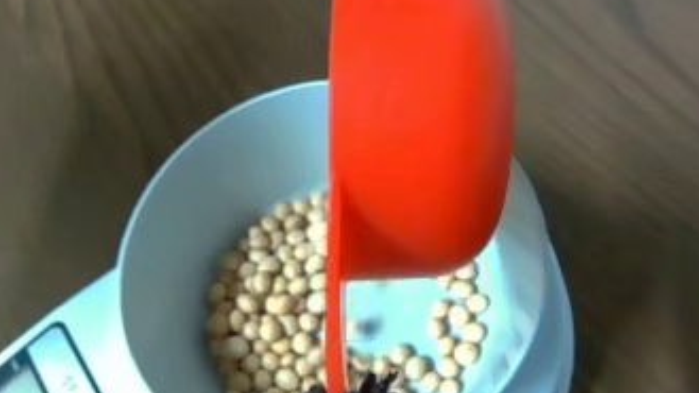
3D distance between point x=292, y=374 and point x=387, y=124: 12.8 cm.
less depth (point x=292, y=374 vs point x=81, y=387): Point x=292, y=374.
sensor-to-point x=130, y=52 distance: 36.1 cm.
